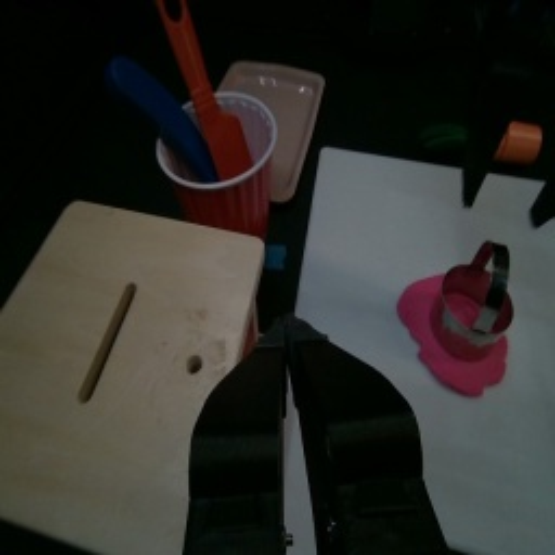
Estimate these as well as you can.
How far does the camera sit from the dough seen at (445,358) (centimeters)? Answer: 27.0
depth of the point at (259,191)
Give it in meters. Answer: 0.257
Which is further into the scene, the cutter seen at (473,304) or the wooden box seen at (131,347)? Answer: cutter
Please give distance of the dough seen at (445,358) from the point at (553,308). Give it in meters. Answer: 0.111
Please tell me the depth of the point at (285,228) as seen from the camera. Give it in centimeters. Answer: 34.5
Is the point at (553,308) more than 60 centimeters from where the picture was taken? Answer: no
